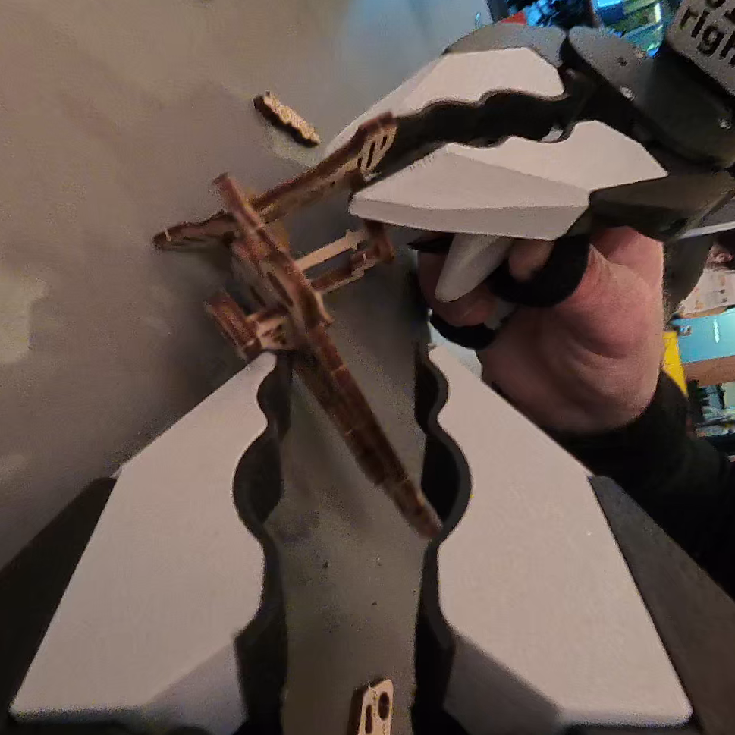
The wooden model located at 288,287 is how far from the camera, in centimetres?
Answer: 12.8 centimetres
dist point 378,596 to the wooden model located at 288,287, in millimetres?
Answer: 119 millimetres
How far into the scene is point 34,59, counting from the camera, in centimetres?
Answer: 12.1 centimetres
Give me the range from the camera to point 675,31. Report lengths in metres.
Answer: 0.231 metres
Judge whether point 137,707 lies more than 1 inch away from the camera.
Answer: yes
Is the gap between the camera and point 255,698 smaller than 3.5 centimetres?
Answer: no
